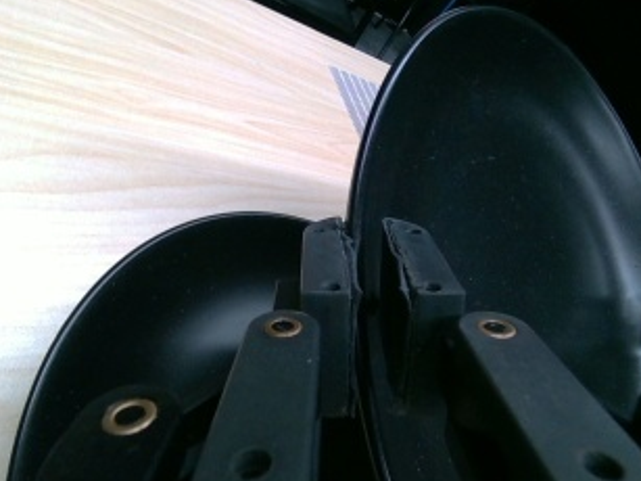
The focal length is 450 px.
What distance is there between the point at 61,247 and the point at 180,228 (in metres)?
0.055

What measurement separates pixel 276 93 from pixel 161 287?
226 millimetres

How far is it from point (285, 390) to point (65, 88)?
24.5 cm

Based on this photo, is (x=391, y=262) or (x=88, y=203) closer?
(x=391, y=262)

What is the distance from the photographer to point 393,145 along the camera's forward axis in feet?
0.504

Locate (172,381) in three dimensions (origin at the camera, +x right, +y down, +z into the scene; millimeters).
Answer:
(-57, 54, 174)

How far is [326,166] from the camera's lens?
1.117ft

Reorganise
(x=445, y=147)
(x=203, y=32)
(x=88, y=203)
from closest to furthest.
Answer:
(x=445, y=147), (x=88, y=203), (x=203, y=32)

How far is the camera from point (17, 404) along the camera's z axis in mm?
156

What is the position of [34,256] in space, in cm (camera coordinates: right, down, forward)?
(-11.7, 0.6, 18.5)

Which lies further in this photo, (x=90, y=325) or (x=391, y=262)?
(x=90, y=325)

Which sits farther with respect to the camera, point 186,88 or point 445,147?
point 186,88

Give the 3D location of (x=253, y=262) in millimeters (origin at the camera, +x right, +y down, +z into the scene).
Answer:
(-30, 10, 207)

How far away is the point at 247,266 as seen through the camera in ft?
0.672

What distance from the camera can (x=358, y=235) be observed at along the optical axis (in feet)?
0.348

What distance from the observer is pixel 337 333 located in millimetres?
80

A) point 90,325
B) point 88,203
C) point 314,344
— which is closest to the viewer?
point 314,344

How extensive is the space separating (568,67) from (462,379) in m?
0.201

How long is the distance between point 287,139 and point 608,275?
21.9cm

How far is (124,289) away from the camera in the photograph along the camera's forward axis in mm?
161

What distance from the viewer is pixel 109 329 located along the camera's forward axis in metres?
0.155

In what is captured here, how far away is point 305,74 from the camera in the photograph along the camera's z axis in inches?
15.77

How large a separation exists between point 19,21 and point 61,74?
0.039m
